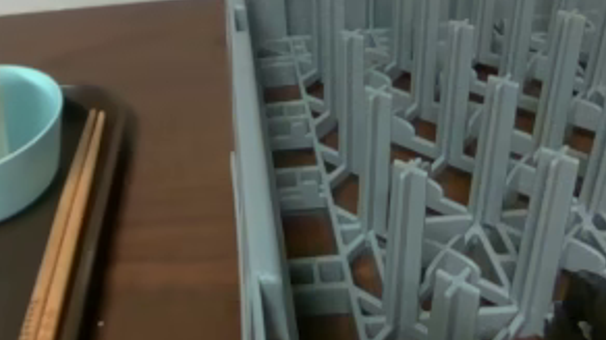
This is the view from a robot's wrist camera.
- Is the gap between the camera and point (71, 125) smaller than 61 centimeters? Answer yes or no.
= yes
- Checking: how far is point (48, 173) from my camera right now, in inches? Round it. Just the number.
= 14
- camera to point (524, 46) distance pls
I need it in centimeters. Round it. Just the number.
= 43
